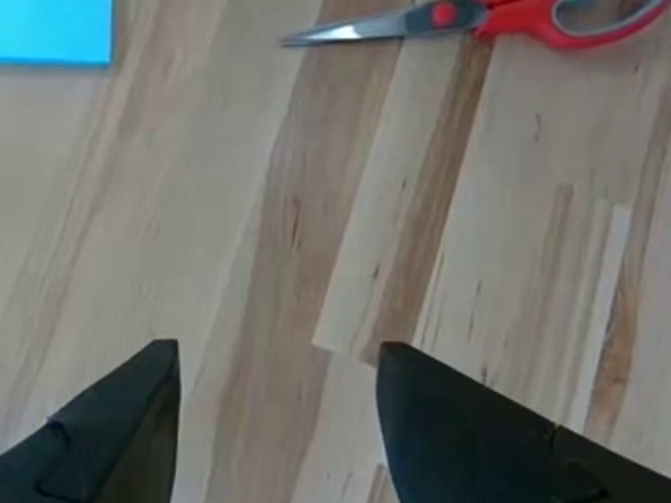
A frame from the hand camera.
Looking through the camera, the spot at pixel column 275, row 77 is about 316 millimetres away.
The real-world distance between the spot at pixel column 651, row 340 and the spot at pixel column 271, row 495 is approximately 199 millimetres.
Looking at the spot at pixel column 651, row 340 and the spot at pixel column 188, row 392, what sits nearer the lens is the spot at pixel column 188, row 392.
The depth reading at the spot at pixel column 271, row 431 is 288 millimetres.
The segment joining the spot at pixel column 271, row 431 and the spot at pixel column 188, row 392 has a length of 40 millimetres.
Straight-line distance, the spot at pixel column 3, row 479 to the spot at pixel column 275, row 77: 280 millimetres.
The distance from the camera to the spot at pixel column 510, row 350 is 323 millimetres.
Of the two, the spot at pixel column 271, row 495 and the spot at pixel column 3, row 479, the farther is the spot at pixel column 271, row 495.
